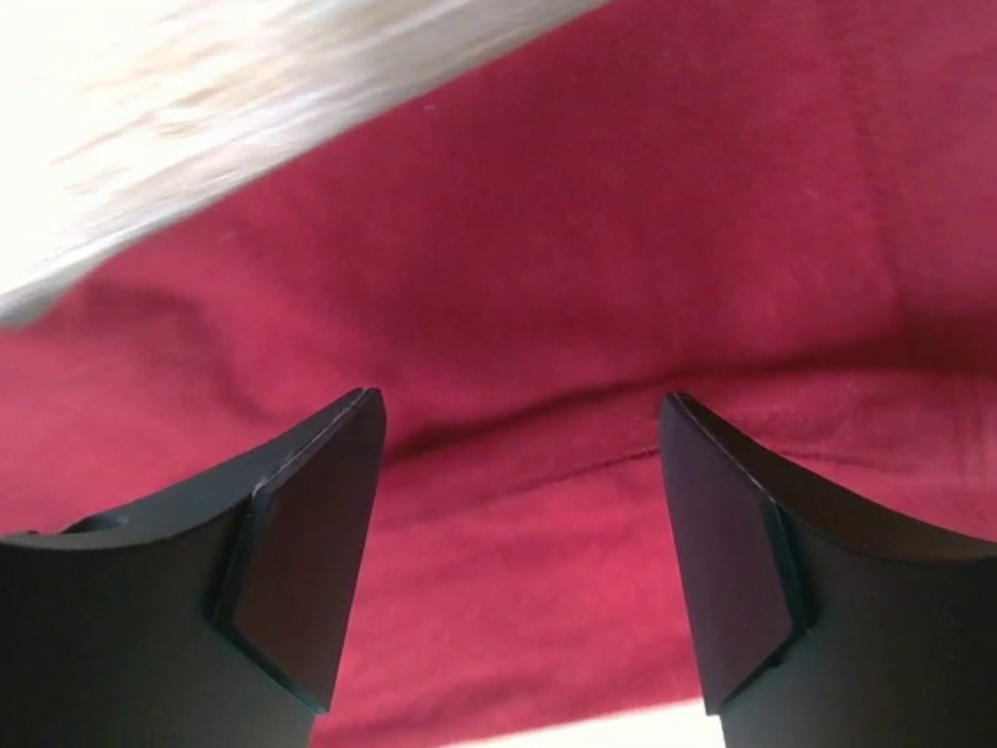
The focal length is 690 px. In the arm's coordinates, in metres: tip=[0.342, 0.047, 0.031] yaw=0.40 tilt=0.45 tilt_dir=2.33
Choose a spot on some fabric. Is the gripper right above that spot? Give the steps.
Fabric: at (766, 190)
Where the gripper would land: (530, 367)
Gap right in the image ≈ 0.049 m
Gap up in the image ≈ 0.046 m
Image right, in the arm's axes = (cos(yaw), sin(yaw)) = (cos(0.40), sin(0.40)) = (0.921, 0.389)
Image up, in the arm's axes = (-sin(yaw), cos(yaw)) = (-0.389, 0.921)
Move = gap right · image right + gap up · image up = 0.049 · (0.921, 0.389) + 0.046 · (-0.389, 0.921) = (0.027, 0.061) m
New position = tip + move = (0.342, 0.047) + (0.027, 0.061) = (0.369, 0.108) m
Length of the move = √(0.027² + 0.061²) = 0.067 m
Lined up (within 0.02 m)? 0.067 ≥ 0.02, so no
